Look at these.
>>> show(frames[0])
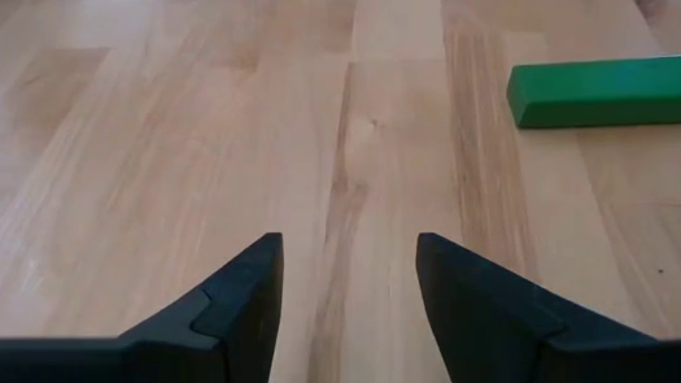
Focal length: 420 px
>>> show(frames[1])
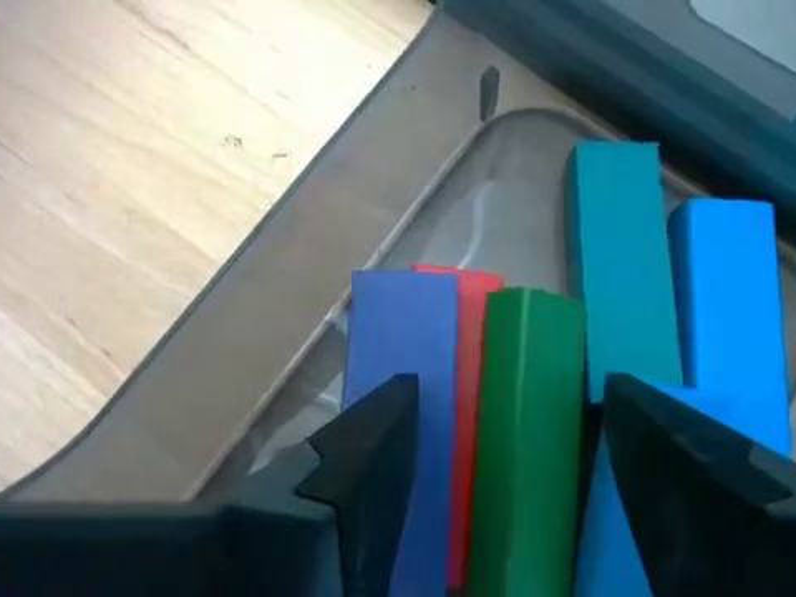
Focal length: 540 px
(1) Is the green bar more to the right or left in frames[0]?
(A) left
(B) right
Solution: B
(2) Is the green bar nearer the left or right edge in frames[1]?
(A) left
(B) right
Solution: B
